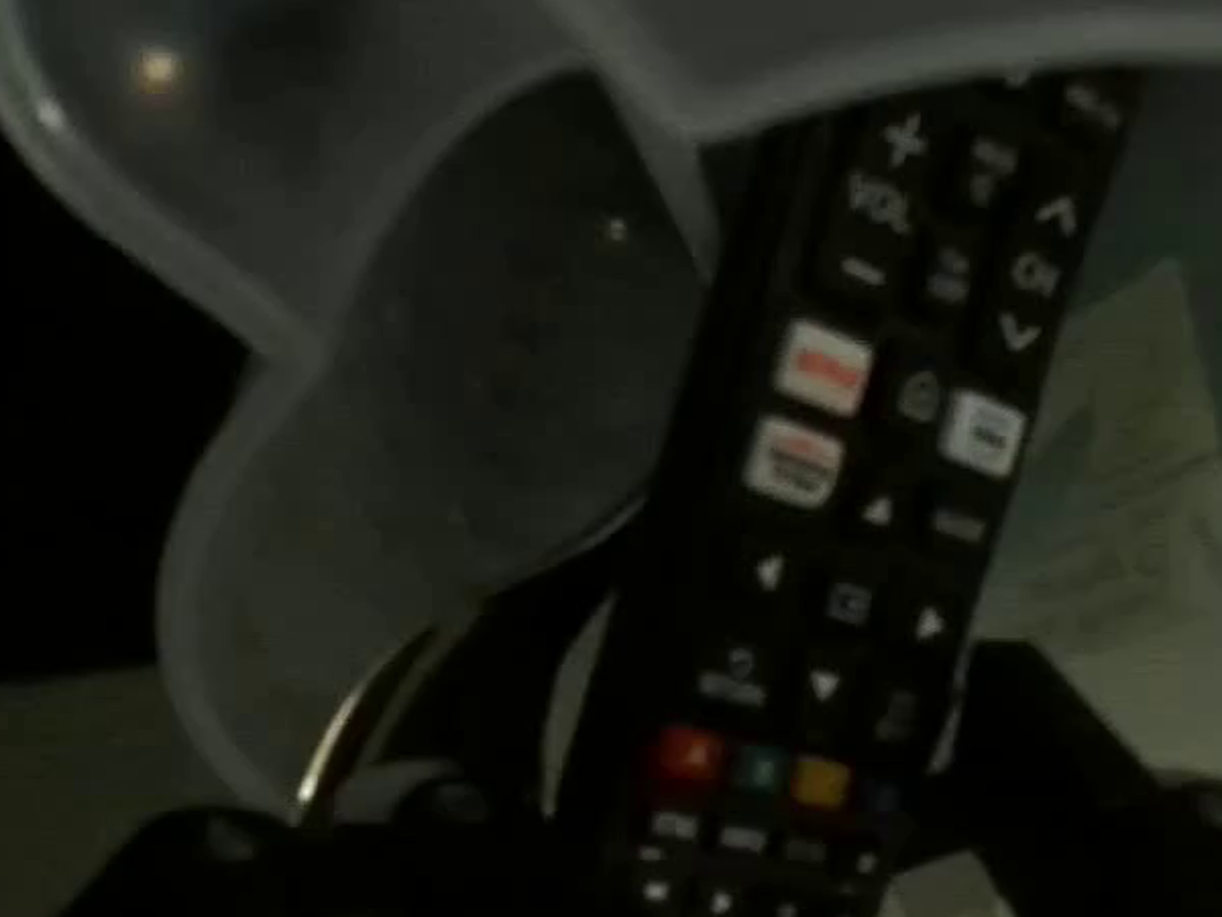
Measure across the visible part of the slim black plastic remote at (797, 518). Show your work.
Actual size ~ 3.8 cm
Edge pixels: (651, 476), (986, 574)
Size in pixels = sqrt((986 - 651)**2 + (574 - 476)**2) = 349 px
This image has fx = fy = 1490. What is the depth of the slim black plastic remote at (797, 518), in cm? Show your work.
Distance from the camera = focal length * actual size / size in pixels = 1490 * 3.8 / 349 = 16.2 cm
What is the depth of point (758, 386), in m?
0.15
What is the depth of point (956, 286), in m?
0.15
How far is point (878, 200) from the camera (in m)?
0.15
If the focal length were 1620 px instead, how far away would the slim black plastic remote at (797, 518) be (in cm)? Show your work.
Distance from the camera = focal length * actual size / size in pixels = 1620 * 3.8 / 349 = 17.6 cm
